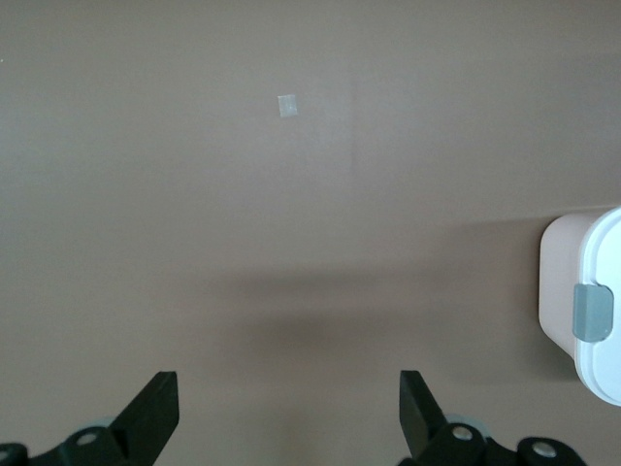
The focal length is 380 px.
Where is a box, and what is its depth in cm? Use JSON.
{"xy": [591, 312], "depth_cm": 42.2}
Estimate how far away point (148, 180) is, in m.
0.56
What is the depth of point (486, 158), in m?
0.55
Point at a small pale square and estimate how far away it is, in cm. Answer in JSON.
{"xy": [287, 107], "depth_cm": 54.1}
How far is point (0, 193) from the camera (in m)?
0.57
